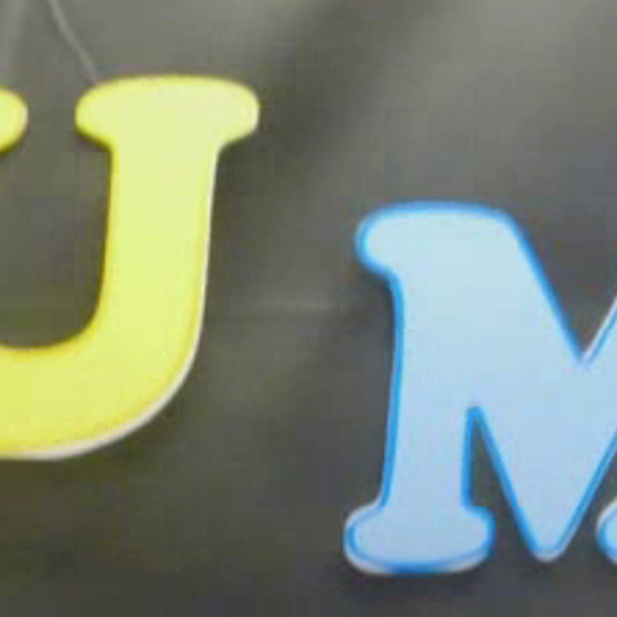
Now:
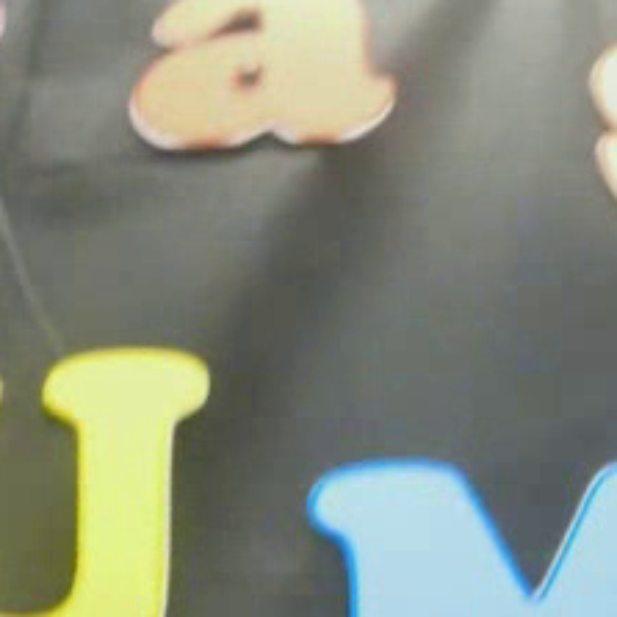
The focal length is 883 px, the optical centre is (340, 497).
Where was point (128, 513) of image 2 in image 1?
[163, 237]
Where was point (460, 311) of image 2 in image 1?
[519, 77]
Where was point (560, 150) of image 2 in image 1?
out of view
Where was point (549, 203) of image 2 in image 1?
out of view
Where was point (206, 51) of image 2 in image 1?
out of view
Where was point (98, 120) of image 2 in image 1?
out of view
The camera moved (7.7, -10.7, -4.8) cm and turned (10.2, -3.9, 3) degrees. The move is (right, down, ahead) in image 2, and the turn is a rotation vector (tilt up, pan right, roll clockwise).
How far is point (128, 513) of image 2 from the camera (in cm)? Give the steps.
Same point in image 1: (163, 237)
Lens distortion: too large to triangulate
Depth by eye ≈ 73.3 cm
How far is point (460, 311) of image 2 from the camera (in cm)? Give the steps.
Same point in image 1: (519, 77)
Lens distortion: too large to triangulate
Depth by eye ≈ 78.3 cm
